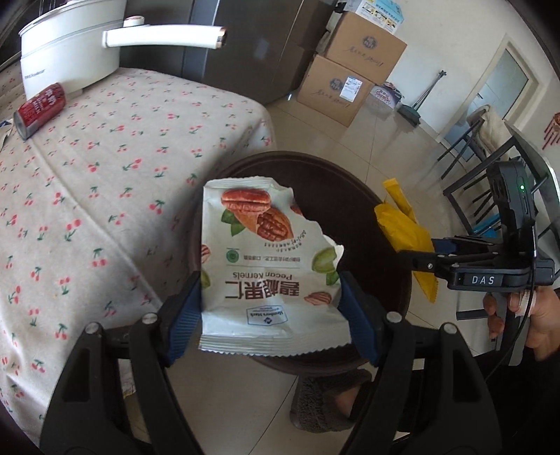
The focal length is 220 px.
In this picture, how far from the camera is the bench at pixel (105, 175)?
13.9 cm
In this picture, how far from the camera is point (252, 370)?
35.7 cm
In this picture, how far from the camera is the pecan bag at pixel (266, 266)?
10.8 cm
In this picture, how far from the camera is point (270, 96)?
80.1 cm
